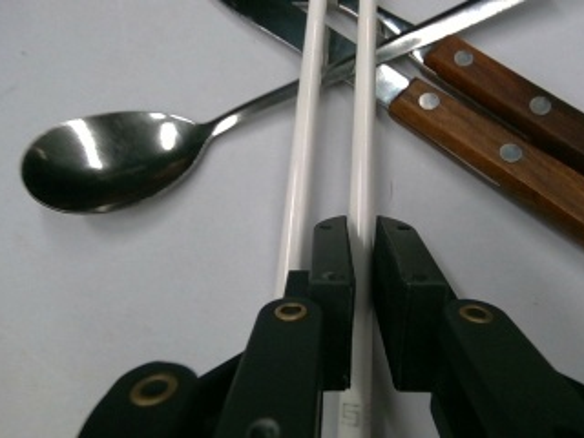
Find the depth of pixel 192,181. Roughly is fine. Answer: 13 cm or so.
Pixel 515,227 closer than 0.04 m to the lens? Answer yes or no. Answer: No.
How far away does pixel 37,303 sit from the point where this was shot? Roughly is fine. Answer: About 12 cm from the camera.
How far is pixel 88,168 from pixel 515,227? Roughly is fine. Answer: Just about 12 cm.
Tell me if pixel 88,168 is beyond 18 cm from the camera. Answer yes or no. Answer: No.
